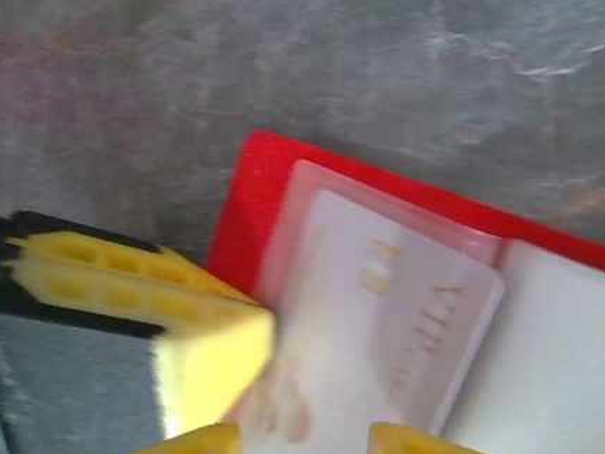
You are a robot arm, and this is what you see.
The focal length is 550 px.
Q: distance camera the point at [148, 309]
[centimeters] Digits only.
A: 12.3
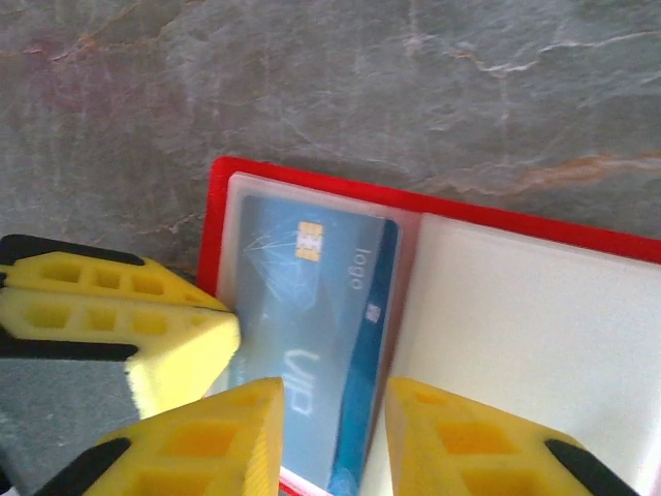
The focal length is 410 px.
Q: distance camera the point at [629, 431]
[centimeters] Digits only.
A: 8.6
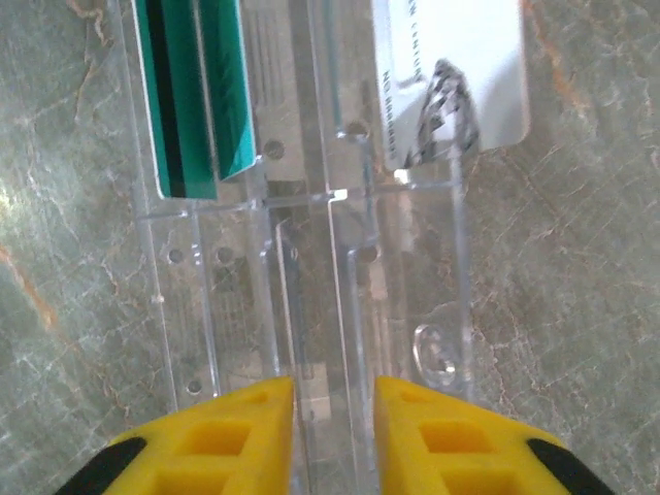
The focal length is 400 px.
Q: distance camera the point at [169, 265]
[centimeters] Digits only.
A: 18.1
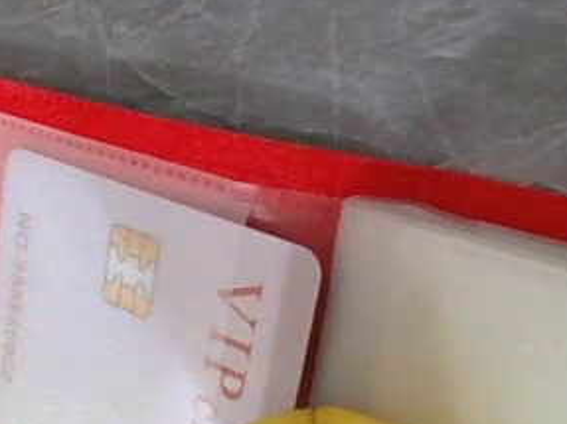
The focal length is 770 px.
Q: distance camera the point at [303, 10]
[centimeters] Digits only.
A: 10.2
